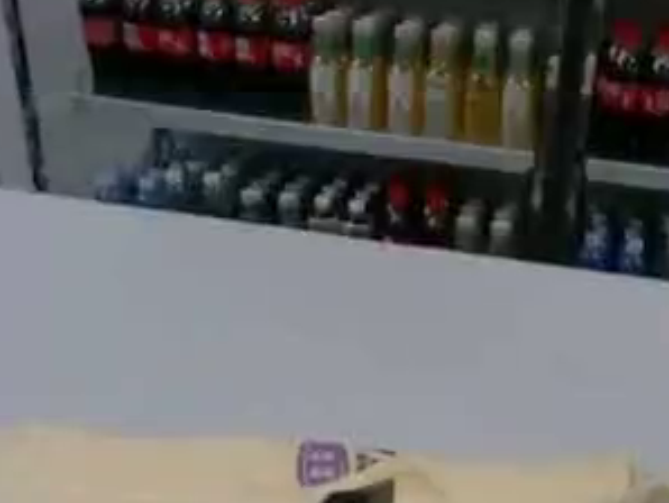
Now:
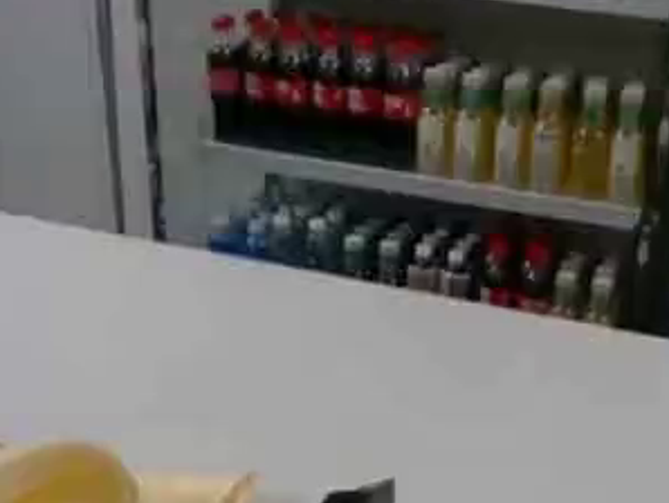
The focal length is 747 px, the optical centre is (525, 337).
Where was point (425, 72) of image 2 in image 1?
[314, 20]
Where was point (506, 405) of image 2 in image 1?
[405, 328]
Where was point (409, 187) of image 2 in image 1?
[304, 138]
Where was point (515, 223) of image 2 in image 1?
[412, 171]
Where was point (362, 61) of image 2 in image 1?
[247, 9]
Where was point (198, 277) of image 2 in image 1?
[98, 227]
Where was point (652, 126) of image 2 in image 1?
[540, 72]
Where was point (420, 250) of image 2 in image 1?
[320, 201]
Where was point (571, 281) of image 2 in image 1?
[470, 225]
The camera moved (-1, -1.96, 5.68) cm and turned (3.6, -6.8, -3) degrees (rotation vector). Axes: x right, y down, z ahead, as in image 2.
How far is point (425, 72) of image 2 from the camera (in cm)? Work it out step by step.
In image 1: (314, 20)
Lens distortion: small
With the camera's turn undone = (314, 20) rotated by (-3.6, 6.8, 3) degrees = (426, 73)
Parallax in x = 426 - 425 = 1 px, too small to triangulate
Estimated depth: about 135.2 cm
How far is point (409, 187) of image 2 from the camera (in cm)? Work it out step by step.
In image 1: (304, 138)
Lens distortion: small
With the camera's turn undone = (304, 138) rotated by (-3.6, 6.8, 3) degrees = (409, 184)
Parallax in y = 184 - 187 = -3 px, too small to triangulate
Estimated depth: about 138.5 cm
